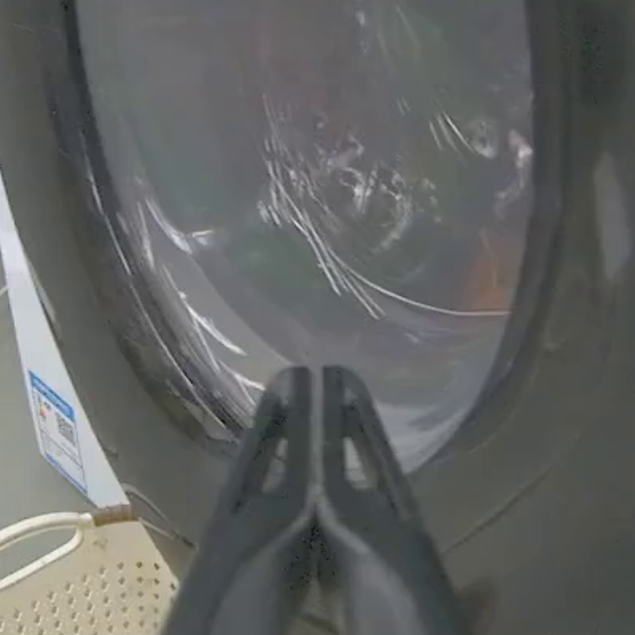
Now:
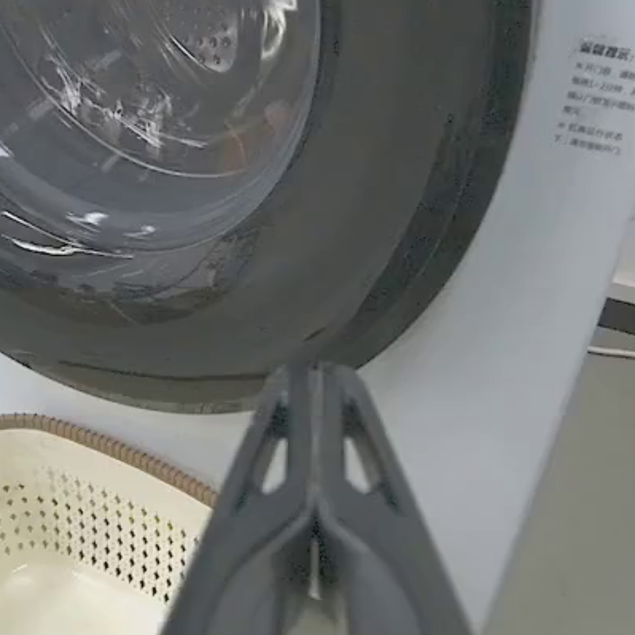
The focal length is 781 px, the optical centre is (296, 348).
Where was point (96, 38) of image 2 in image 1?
[342, 134]
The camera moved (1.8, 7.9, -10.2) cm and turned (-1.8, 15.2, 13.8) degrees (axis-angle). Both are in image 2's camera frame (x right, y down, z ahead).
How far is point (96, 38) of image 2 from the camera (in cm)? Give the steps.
In image 1: (342, 134)
Lens distortion: small
Corrected for the turn = (342, 134) rotated by (1.8, -15.2, -13.8) degrees = (76, 121)
Shift in y = 121 - 38 = 83 px
Pixels from centre = 121 - 348 = -227 px
Depth = (focal length * move down - pixels from centre * move ahead) / shift = (781 * 7.9 - (-227) * (-10.2)) / 83 = (6169.9 - 2315.4) / 83 = 3854.5 / 83 = 46.4 cm
